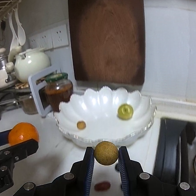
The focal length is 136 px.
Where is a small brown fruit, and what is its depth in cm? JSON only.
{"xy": [106, 152], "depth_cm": 11.3}
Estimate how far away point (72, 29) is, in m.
0.41
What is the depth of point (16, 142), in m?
0.14
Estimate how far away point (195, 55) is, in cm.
32.5
